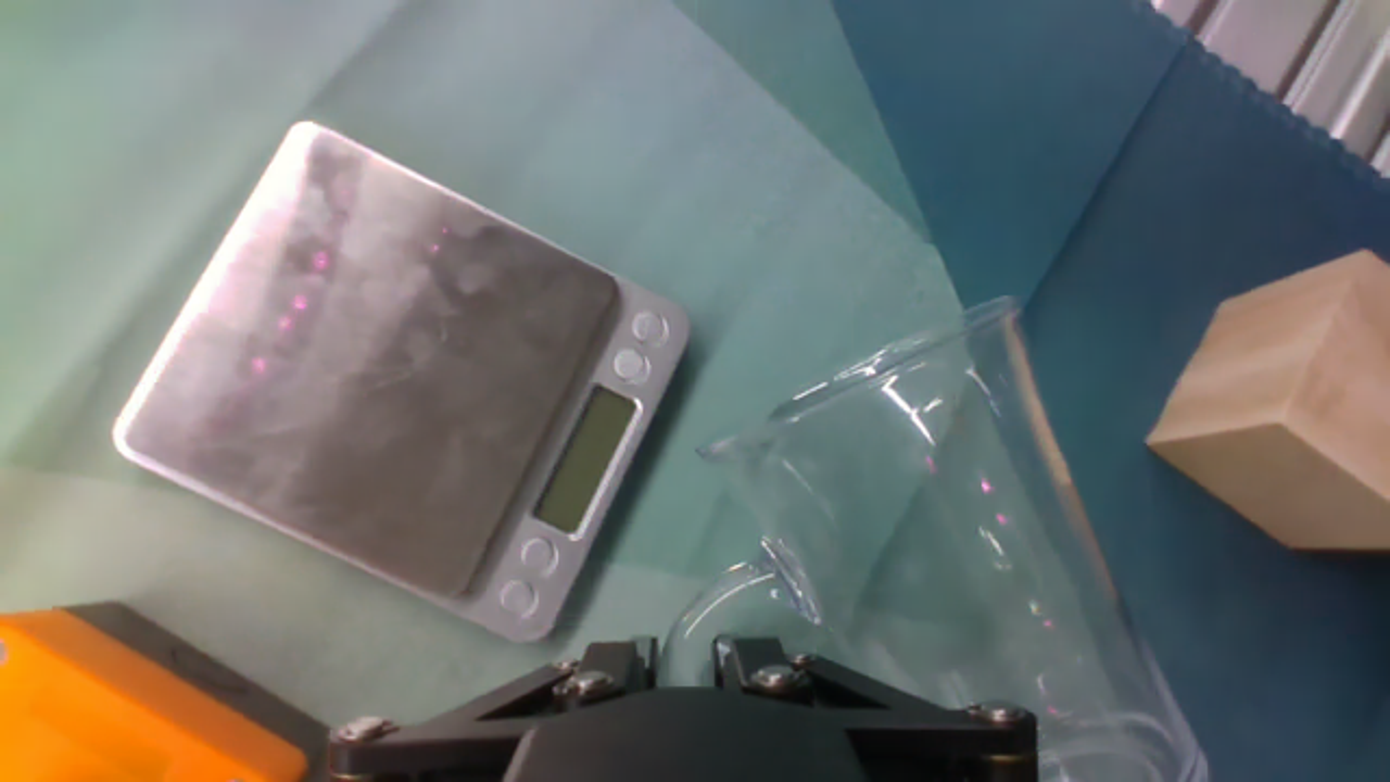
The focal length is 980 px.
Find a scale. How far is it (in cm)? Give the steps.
Pixel: (402, 387)
Opposite edges: (200, 280), (616, 488)
Apparent span = sqrt((616 - 200)^2 + (488 - 280)^2) = 465 px
Physical span: about 12.5 cm
Depth = focal length * physical span / apparent span = 980 * 12.5 / 465 = 26.3 cm
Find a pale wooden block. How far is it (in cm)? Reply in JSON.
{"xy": [1271, 431], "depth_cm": 26.5}
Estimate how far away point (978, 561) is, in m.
0.274
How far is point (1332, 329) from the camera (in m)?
0.267
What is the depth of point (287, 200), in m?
0.272
